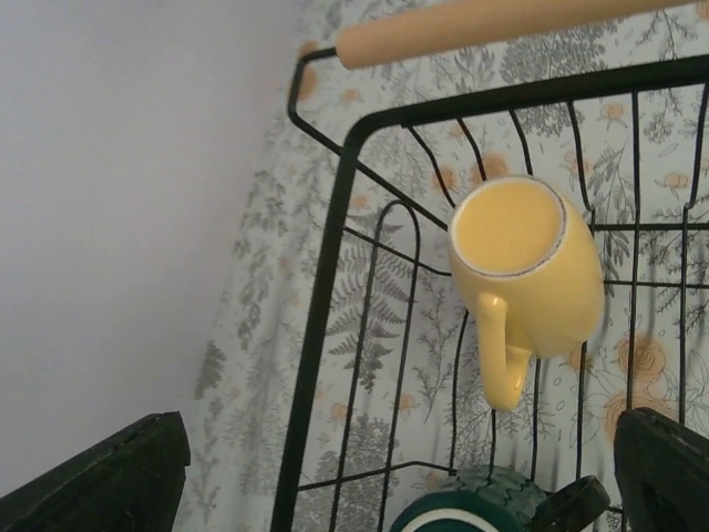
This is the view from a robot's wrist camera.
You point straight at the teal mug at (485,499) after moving 1.7 inches right and 5.1 inches down.
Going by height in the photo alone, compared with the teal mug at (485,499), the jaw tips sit higher.
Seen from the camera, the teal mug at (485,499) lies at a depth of 9.1 inches.
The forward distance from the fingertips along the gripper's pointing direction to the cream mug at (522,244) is 5.2 inches.
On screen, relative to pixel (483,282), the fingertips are lower.
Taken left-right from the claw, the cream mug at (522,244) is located 2.3 inches right.
